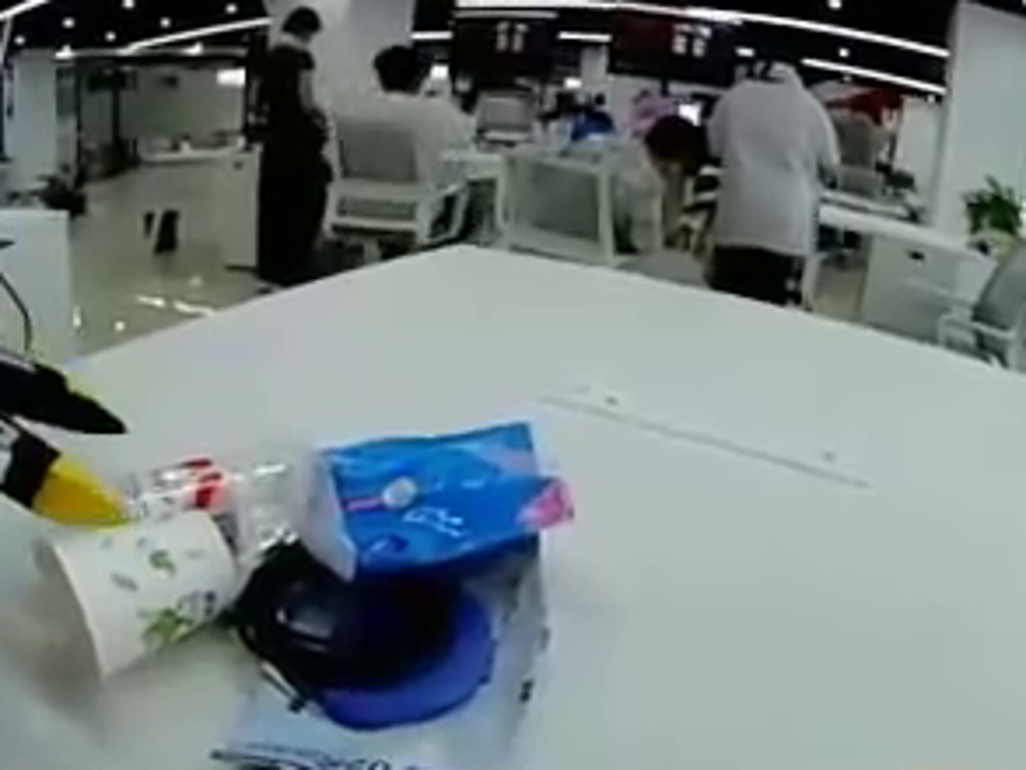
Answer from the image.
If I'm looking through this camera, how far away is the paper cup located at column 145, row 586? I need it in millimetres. about 293 millimetres
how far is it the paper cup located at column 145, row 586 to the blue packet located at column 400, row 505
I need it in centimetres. about 12.6 centimetres
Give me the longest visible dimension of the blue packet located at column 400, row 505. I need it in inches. about 5.1 inches
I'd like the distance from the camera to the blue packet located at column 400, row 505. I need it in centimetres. about 35.3 centimetres
